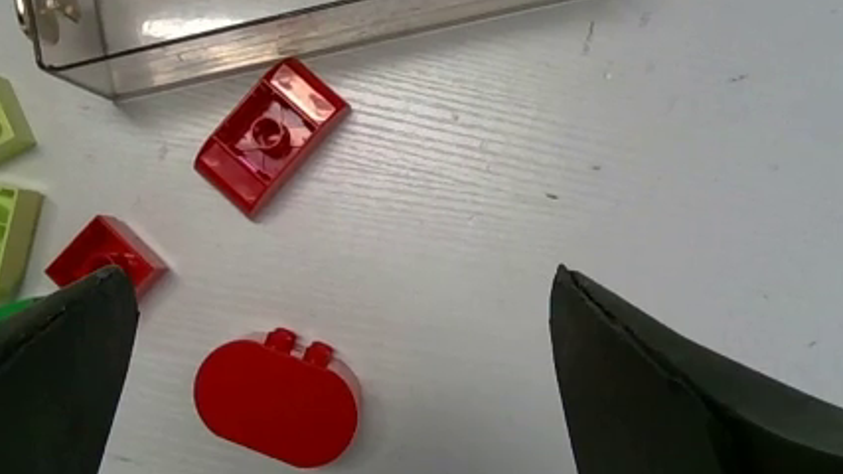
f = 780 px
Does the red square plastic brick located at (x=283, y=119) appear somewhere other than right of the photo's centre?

yes

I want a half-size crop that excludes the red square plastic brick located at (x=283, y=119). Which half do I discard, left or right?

left

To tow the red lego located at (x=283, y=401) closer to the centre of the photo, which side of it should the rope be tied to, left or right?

right

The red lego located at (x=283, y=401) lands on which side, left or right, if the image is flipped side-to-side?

right

